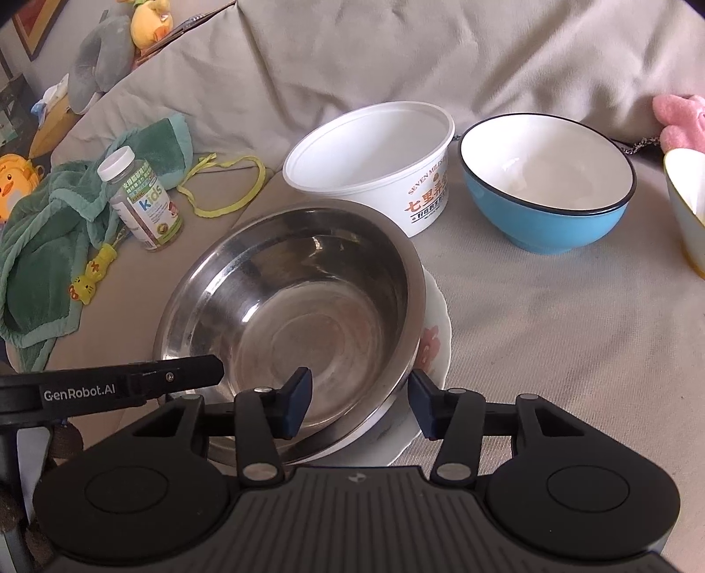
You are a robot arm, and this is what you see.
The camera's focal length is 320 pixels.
**What's the z-distance of the white paper bowl @ 375,154 from the camera?**
31cm

**is point 513,271 closer than 10cm to the camera**
no

**does the camera sit more than 9cm from the white floral plate @ 434,347**
yes

**What depth would a depth sensor at the camera report for the steel bowl @ 299,300?**
21cm

**Roughly how far is point 142,331 from the vitamin bottle @ 141,204 in the actual scene?**
17cm

**Between the vitamin bottle @ 141,204 and the blue bowl @ 547,185, what's closest to the camera?**
the blue bowl

**What is the distance between the camera and point 142,331?**
35cm

